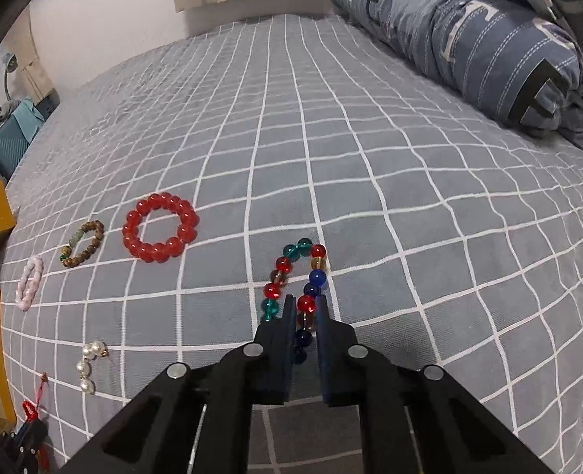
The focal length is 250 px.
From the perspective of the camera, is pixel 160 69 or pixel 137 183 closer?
pixel 137 183

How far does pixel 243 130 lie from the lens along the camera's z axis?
0.847 ft

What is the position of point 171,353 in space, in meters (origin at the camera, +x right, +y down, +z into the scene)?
(-0.075, 0.070, 0.125)

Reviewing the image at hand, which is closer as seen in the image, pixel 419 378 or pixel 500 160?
pixel 419 378

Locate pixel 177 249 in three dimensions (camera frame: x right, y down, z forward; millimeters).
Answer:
(-83, 9, 164)

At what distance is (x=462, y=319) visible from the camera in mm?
115

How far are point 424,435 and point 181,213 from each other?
0.656ft

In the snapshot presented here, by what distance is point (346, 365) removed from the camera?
2.69 inches

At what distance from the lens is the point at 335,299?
0.137m

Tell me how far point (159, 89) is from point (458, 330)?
2.276 ft

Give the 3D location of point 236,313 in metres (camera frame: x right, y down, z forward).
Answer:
(-0.033, 0.045, 0.138)

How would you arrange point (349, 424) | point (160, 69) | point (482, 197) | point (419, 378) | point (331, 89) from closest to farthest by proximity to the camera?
point (419, 378), point (349, 424), point (482, 197), point (331, 89), point (160, 69)

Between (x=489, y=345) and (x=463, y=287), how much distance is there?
0.043 m

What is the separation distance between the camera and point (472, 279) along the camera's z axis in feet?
0.416

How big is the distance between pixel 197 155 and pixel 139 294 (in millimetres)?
156

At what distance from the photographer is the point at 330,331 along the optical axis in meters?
0.085

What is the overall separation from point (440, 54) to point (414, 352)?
0.464m

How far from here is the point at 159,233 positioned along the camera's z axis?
0.592 feet

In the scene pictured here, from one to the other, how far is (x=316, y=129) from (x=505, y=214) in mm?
201

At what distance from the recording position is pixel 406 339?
11.7 cm

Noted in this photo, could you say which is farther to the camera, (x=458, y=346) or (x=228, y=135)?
(x=228, y=135)

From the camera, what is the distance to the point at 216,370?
0.207 feet

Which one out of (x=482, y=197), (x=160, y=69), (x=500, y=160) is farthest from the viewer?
(x=160, y=69)
